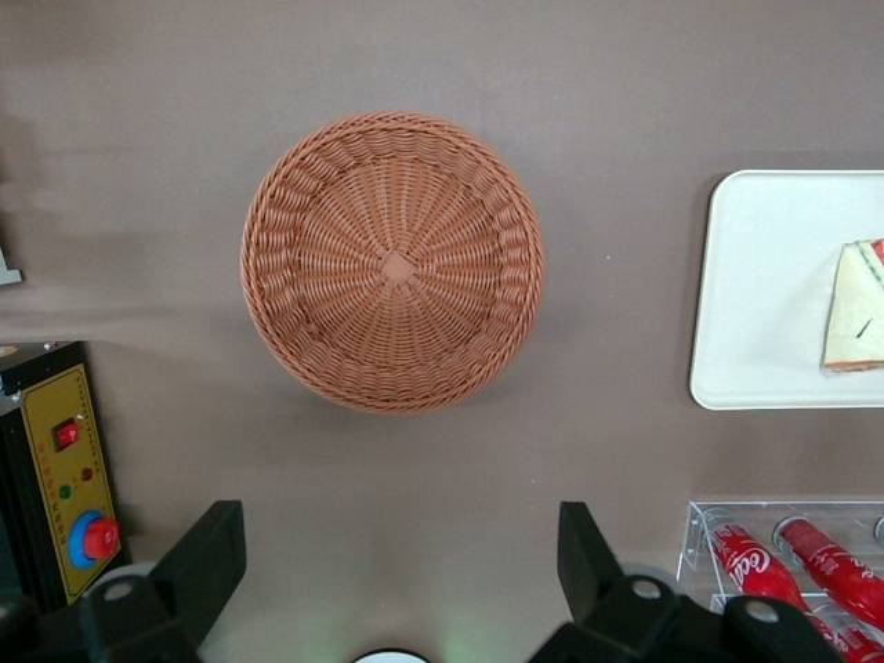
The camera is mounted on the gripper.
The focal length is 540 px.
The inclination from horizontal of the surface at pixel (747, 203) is 1 deg.
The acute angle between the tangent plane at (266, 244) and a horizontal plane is 56 deg.
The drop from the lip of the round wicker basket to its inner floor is 2 inches.
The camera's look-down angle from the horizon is 77 deg.
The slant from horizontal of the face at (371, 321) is 3 deg.
